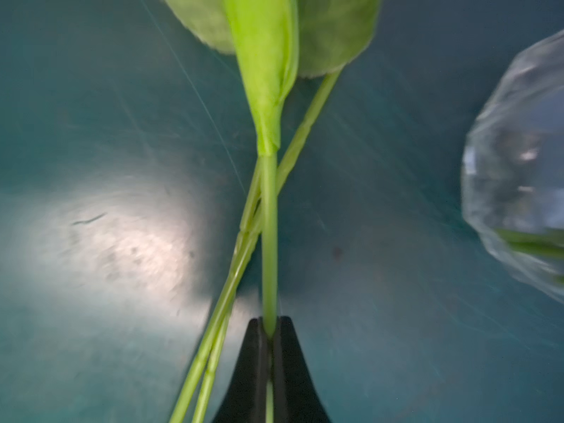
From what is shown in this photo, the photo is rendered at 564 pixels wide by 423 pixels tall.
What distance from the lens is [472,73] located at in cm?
11.5

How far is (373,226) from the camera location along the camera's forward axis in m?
0.125

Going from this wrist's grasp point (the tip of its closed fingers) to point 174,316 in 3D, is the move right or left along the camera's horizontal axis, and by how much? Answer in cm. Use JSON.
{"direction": "left", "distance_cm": 4.5}

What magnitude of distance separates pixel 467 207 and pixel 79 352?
201 mm

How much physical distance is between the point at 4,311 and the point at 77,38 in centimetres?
11.7

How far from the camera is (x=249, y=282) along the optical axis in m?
0.118

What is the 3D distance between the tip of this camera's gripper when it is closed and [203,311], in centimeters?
3.8

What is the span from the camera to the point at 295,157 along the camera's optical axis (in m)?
0.108

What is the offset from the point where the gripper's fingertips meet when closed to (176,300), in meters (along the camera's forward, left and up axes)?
(0.017, 0.043, 0.006)

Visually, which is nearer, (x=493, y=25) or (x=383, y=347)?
(x=493, y=25)

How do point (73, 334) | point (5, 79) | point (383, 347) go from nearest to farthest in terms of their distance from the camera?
point (5, 79) < point (73, 334) < point (383, 347)

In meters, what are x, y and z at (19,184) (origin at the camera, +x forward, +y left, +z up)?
(0.088, 0.110, 0.011)

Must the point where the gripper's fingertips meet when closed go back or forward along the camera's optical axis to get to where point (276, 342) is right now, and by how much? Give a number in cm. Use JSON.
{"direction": "back", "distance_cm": 1.7}

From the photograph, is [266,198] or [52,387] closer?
[266,198]

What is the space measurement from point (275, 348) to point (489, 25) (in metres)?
0.155

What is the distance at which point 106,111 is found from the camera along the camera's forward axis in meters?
0.089

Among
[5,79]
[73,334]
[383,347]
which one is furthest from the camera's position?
[383,347]

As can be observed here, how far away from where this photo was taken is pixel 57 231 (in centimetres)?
9.5

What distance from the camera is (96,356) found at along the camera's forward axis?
11.2 centimetres

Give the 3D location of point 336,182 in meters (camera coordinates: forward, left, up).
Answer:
(0.116, -0.025, 0.013)

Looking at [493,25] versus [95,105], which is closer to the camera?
[95,105]

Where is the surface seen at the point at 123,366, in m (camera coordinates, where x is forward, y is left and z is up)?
(0.116, 0.080, -0.073)

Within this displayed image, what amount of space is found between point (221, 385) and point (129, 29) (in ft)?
0.530

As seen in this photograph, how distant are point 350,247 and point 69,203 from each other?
132 millimetres

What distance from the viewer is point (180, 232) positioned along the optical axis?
0.107 meters

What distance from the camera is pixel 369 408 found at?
151mm

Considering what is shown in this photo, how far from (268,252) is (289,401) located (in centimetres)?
4.1
